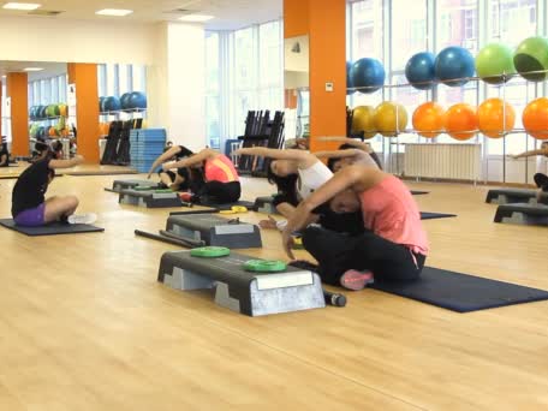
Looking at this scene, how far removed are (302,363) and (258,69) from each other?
1494 cm

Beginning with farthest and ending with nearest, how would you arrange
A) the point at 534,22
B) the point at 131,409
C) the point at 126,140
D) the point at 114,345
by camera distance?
the point at 126,140 → the point at 534,22 → the point at 114,345 → the point at 131,409

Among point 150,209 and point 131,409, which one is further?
point 150,209

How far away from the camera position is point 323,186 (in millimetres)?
3898

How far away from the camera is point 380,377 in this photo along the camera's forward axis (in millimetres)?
2716

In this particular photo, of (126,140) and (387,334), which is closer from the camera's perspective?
(387,334)

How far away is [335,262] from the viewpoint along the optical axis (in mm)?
4213

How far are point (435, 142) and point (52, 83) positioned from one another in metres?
15.5

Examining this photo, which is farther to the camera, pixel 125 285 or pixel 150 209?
pixel 150 209

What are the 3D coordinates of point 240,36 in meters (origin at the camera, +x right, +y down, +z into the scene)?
(-0.74, -3.80, 18.17)

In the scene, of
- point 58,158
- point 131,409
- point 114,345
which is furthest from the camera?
point 58,158

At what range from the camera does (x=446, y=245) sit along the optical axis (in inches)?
227

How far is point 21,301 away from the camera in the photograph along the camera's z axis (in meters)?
4.03

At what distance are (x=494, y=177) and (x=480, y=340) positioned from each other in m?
8.95

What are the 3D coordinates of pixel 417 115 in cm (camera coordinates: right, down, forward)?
(201, -125, 1131)

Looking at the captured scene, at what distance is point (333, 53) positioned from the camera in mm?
10913

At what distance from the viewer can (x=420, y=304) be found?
12.6ft

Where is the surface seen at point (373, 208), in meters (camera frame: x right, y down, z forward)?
(0.51, 0.02, 4.15)

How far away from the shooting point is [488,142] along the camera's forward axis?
11.8 meters

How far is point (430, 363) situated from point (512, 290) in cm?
139

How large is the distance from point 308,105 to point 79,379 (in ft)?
28.1

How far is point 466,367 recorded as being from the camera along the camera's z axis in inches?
112

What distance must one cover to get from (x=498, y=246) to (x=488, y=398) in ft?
10.9
